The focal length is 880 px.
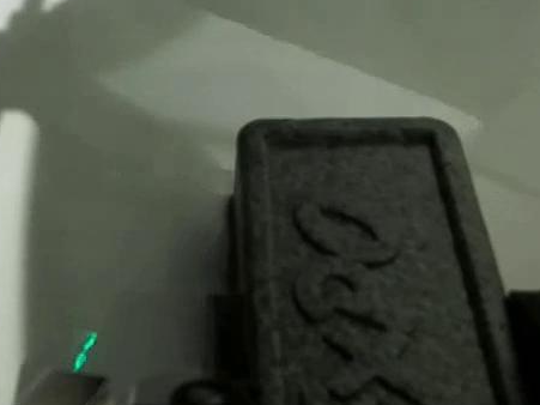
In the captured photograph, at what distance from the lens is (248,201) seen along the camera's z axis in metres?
0.177

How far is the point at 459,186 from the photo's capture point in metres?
0.183

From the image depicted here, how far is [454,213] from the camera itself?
0.178 metres

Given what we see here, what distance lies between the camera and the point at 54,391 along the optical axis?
119 mm

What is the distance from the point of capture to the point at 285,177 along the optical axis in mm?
184

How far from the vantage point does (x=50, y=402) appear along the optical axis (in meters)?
0.116

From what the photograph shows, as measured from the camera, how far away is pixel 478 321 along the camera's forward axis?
0.159 m
